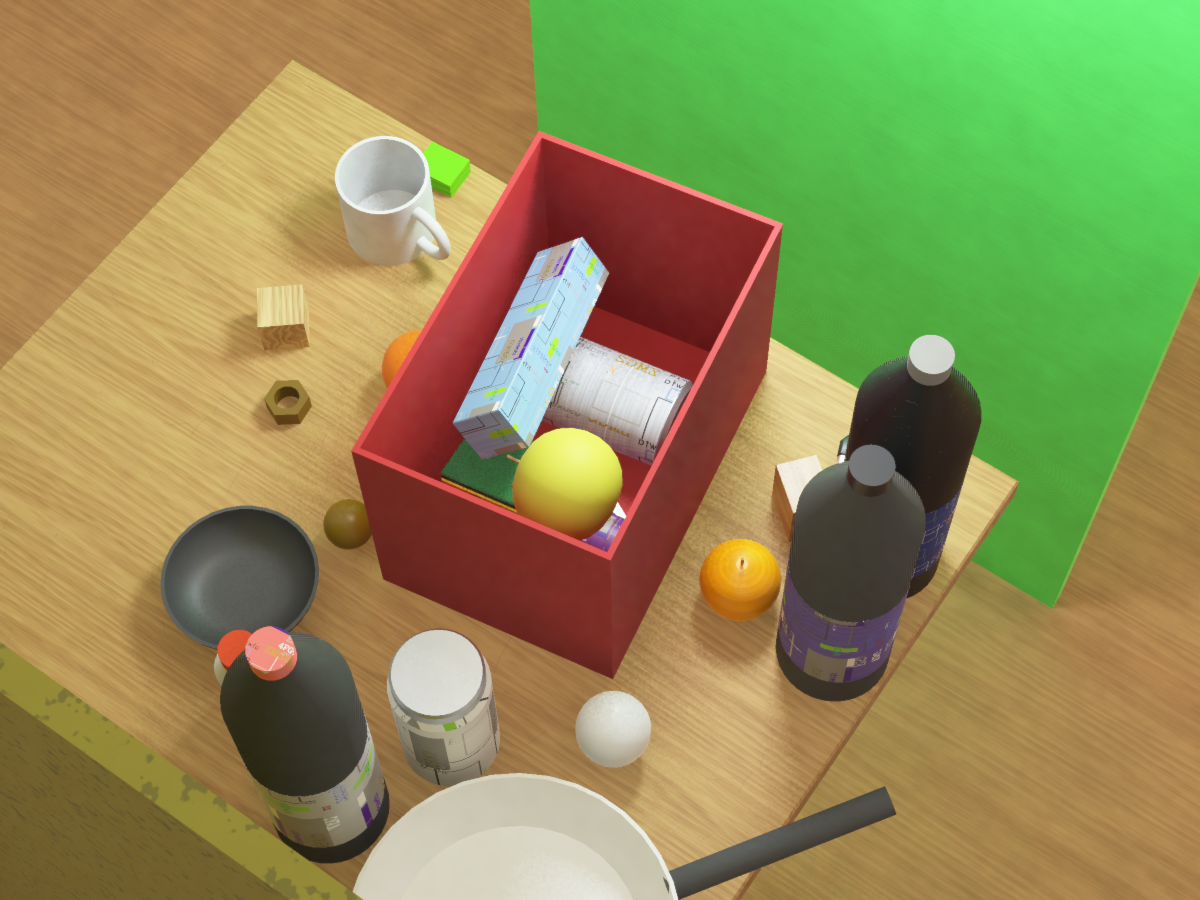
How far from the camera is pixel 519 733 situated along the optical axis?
164.6 centimetres

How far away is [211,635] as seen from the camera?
5.493 ft

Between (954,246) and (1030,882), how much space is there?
799mm

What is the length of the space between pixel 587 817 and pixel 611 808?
0.025m

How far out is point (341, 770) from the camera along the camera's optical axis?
1453mm

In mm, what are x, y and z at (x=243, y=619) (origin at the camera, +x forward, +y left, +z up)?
(1688, 278, -132)

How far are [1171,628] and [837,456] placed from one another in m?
1.089

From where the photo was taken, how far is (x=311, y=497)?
5.713ft

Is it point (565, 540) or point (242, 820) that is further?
point (565, 540)

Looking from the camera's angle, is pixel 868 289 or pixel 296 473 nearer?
pixel 296 473

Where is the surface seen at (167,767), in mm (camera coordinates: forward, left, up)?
(1054, 211, -155)

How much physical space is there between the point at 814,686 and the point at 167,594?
503mm

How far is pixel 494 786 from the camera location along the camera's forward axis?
1587mm

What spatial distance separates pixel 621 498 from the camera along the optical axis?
68.26 inches

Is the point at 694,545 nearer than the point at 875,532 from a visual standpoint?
No

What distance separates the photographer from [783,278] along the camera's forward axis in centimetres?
246.9

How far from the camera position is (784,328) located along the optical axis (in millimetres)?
2558
